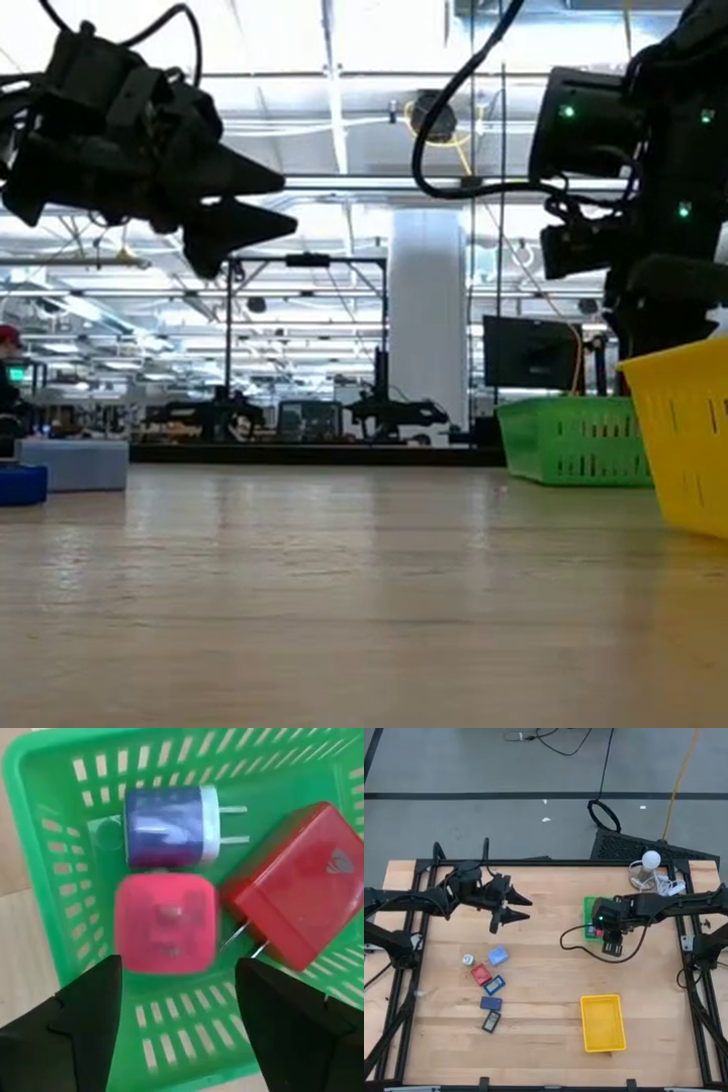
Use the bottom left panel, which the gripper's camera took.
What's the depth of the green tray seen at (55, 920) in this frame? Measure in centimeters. Roughly 8.8 cm.
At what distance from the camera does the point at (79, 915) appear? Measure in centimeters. The point at (79, 915) sits about 11.0 cm away.
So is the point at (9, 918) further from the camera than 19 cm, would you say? no
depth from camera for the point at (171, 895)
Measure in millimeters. Close to 111 mm.
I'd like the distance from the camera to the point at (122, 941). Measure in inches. Roughly 4.4 in.
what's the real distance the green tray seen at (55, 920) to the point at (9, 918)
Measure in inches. About 2.6 in, straight-line.
